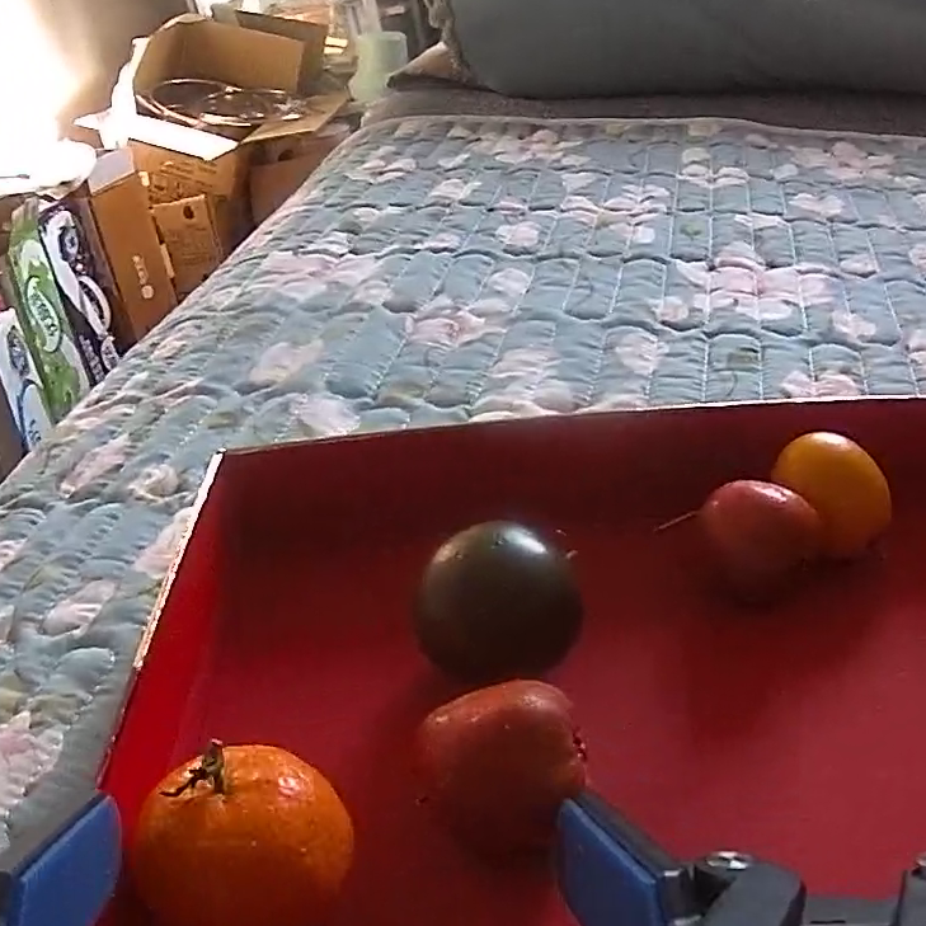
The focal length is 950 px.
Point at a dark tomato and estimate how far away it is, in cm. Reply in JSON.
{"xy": [499, 600], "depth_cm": 20.2}
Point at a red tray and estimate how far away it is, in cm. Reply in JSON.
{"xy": [912, 809], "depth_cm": 16.8}
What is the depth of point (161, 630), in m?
0.211
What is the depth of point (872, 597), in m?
0.214
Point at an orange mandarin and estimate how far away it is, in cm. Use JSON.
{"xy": [245, 847], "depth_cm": 16.1}
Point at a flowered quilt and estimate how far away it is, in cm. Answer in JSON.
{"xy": [595, 276], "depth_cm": 38.6}
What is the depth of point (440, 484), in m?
0.261
